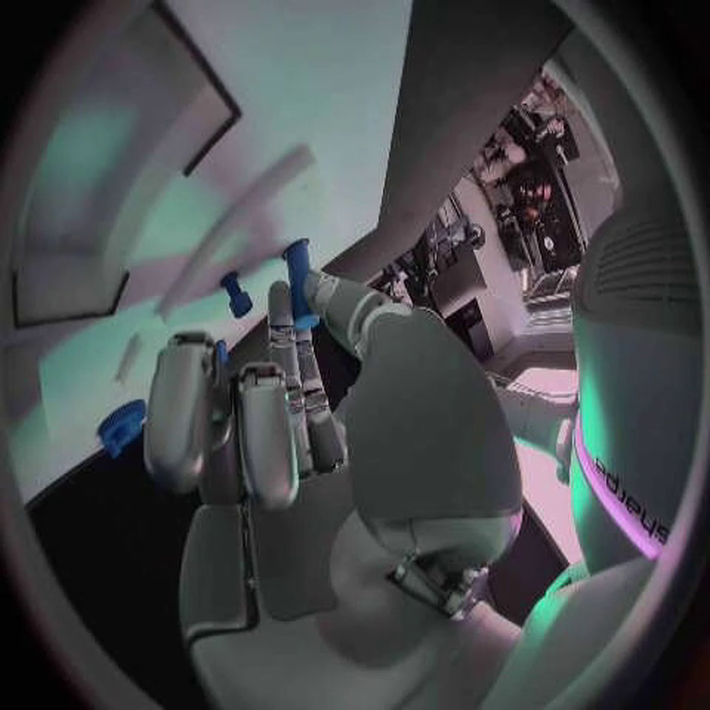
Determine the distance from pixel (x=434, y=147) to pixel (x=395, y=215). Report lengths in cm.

Roughly 11.1 centimetres in a straight line.

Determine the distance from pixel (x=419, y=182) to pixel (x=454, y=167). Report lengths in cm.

Roughly 6.3 centimetres in a straight line.

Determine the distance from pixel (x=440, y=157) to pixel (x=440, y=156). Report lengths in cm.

Roughly 0.3 centimetres in a straight line.

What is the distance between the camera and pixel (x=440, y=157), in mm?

Roughly 149 millimetres from the viewpoint.

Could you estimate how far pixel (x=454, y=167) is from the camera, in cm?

I'd say 18.6 centimetres.

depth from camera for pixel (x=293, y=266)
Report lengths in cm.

Estimated at 12.4 centimetres.

